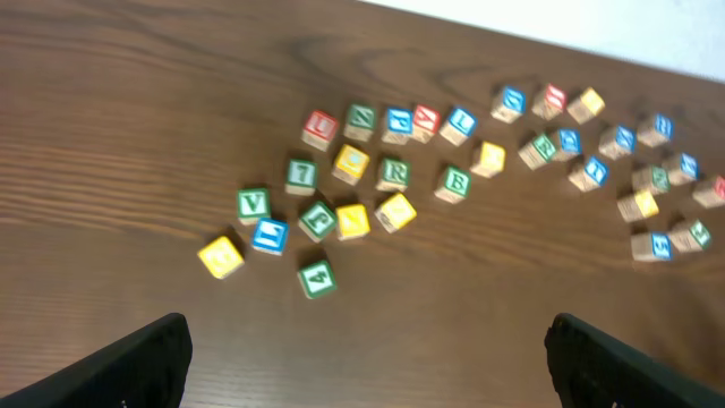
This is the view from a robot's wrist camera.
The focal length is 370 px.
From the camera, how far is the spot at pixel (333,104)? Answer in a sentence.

The spot at pixel (333,104) lies at roughly 46.0 centimeters from the camera.

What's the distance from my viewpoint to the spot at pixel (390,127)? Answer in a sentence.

The spot at pixel (390,127) appears at a camera distance of 43.5 centimeters.

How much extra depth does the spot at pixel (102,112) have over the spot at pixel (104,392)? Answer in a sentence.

From the viewpoint, the spot at pixel (102,112) is farther than the spot at pixel (104,392) by approximately 32.7 centimeters.

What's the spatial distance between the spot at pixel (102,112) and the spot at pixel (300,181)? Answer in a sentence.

As the crow flies, the spot at pixel (102,112) to the spot at pixel (300,181) is 22.9 centimeters.

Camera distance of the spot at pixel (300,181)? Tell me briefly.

The depth of the spot at pixel (300,181) is 39.4 centimeters.

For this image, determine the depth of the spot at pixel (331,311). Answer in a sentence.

In camera coordinates, the spot at pixel (331,311) has a depth of 39.7 centimeters.

